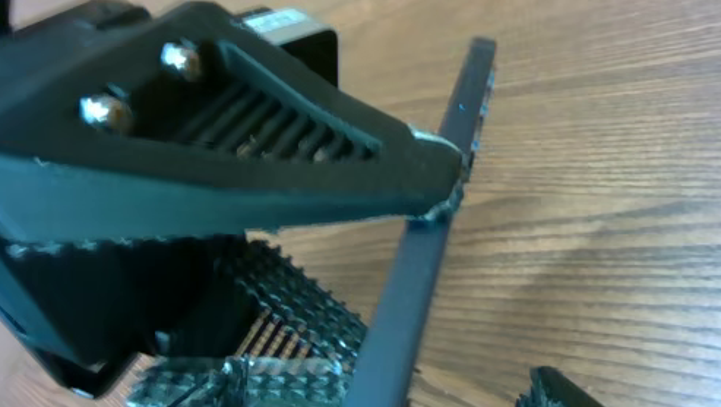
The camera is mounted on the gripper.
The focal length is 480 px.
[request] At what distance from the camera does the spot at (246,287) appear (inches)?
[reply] The estimated depth of the spot at (246,287) from the camera is 6.1 inches.
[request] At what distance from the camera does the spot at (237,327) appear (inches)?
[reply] The estimated depth of the spot at (237,327) from the camera is 5.9 inches.
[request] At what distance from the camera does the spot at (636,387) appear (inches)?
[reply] The estimated depth of the spot at (636,387) from the camera is 8.5 inches.
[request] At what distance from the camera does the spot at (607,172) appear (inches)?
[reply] The estimated depth of the spot at (607,172) from the camera is 10.7 inches.
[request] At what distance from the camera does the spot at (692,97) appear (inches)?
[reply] The estimated depth of the spot at (692,97) from the camera is 10.2 inches.
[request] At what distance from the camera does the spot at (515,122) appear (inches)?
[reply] The estimated depth of the spot at (515,122) from the camera is 13.2 inches.
